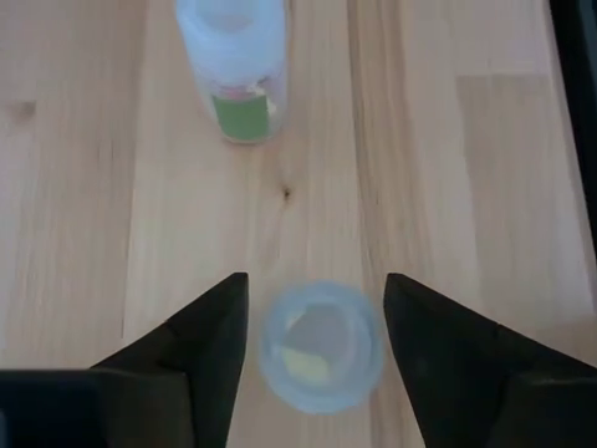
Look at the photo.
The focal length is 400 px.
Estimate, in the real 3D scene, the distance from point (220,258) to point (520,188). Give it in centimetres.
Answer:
13.0
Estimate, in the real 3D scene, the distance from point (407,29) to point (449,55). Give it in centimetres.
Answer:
2.3
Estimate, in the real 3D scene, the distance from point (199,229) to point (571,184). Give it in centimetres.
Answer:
15.9
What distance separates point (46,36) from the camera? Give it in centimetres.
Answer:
18.4
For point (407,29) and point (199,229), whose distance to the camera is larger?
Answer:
point (407,29)
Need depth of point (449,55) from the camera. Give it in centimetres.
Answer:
18.9
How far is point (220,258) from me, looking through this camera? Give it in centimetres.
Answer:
16.2
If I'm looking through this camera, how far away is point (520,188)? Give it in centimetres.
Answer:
17.5
